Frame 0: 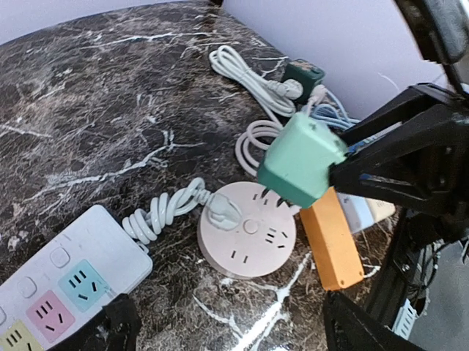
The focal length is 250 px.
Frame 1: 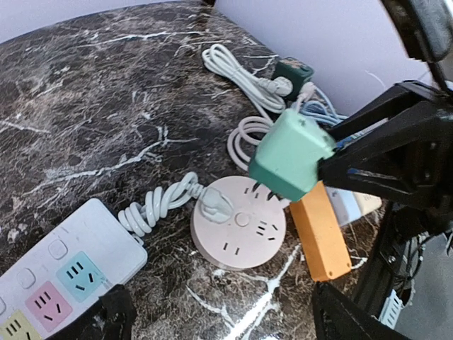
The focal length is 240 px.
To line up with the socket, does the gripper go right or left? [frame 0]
left
